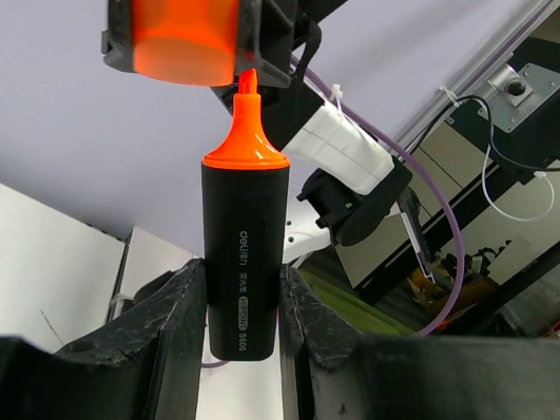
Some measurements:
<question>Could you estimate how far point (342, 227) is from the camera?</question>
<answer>around 501 mm</answer>
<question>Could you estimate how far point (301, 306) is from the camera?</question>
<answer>around 106 mm</answer>
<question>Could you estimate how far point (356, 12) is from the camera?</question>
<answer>around 625 mm</answer>
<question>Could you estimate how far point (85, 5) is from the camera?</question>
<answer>around 580 mm</answer>
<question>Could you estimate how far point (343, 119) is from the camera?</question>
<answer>around 383 mm</answer>
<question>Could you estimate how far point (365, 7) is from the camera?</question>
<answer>around 624 mm</answer>
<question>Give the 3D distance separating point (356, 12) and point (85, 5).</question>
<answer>around 390 mm</answer>
